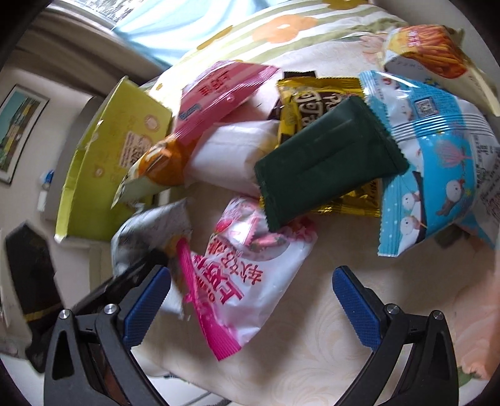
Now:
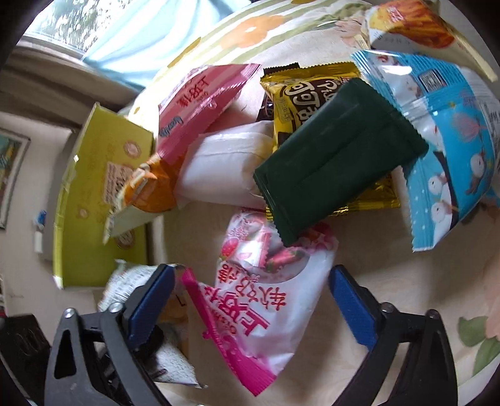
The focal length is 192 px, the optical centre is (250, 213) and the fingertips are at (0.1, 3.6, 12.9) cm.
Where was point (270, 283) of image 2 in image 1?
[251, 260]
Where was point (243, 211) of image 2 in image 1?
[241, 196]
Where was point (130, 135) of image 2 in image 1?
[151, 110]
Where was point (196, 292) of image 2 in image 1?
[187, 260]
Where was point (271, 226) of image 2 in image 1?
[261, 212]
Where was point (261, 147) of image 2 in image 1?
[265, 143]
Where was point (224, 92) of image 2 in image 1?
[242, 88]
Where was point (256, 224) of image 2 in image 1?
[250, 209]
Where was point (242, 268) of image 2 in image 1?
[230, 243]
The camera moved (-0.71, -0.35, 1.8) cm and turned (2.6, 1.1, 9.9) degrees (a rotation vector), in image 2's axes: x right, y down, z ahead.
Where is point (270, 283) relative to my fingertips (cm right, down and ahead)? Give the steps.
In image 1: (251, 260)
Lens distortion: small
Without the rotation = (251, 260) rotated by (-2.6, -1.1, -9.9) degrees = (256, 269)
Parallax in x = 256 - 270 = -14 px
Pixels from centre = 256 - 250 = 6 px
Depth = (focal length · move right - pixels from centre · move ahead) / parallax = (192 · (-0.71) - 6 · 1.8) / (-14) = (-136.32 - 10.8) / (-14) = -147.12 / (-14) = 10.5 cm
Right of the camera ≈ 1.2 cm
Down from the camera ≈ 4.0 cm
Offset = (right, down, depth) - fingertips = (1.2, 4.0, 10.5) - (0.1, 3.6, 12.9) = (1.1, 0.4, -2.4) cm
Between the fingers? yes
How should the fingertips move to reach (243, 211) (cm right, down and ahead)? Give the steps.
In image 1: (241, 196)
Lens distortion: small
Without the rotation = (241, 196) rotated by (-2.6, -1.1, -9.9) degrees = (235, 207)
Parallax in x = 235 - 243 = -8 px, too small to triangulate
Depth ≈ 14.2 cm
Right of the camera = (x - centre x) · depth / focal length = (243 - 250) · 14.2 / 192 = -0.5 cm
Down from the camera = (y - centre y) · depth / focal length = (211 - 213) · 14.2 / 192 = -0.1 cm
Offset = (right, down, depth) - fingertips = (-0.5, -0.1, 14.2) - (0.1, 3.6, 12.9) = (-0.6, -3.7, 1.3) cm
Between the fingers? no
